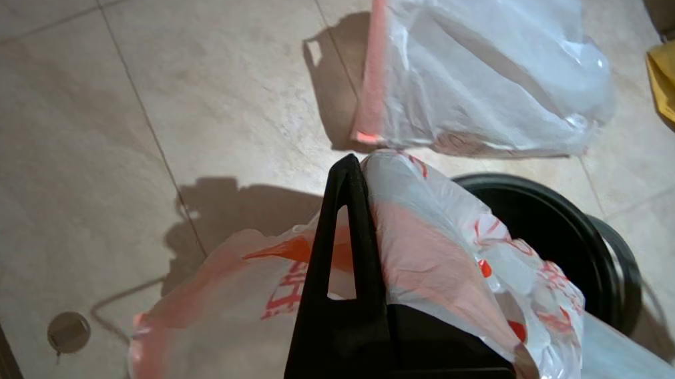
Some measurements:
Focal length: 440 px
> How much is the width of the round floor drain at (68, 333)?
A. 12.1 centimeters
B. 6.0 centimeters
B
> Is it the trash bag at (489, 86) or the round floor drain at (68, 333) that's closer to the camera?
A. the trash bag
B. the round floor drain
A
